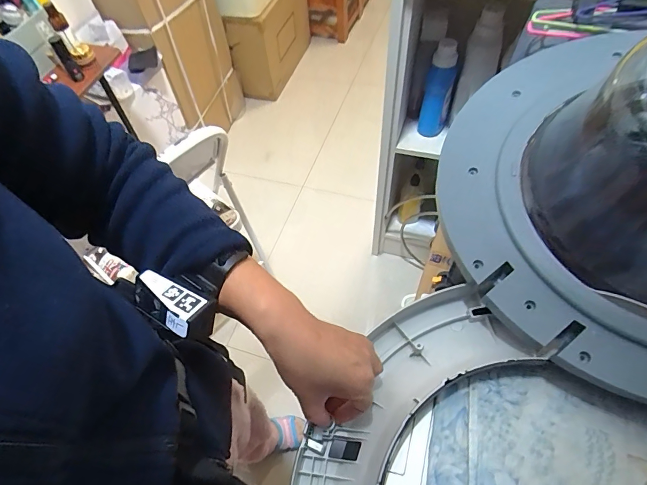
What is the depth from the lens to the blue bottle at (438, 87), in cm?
99.8
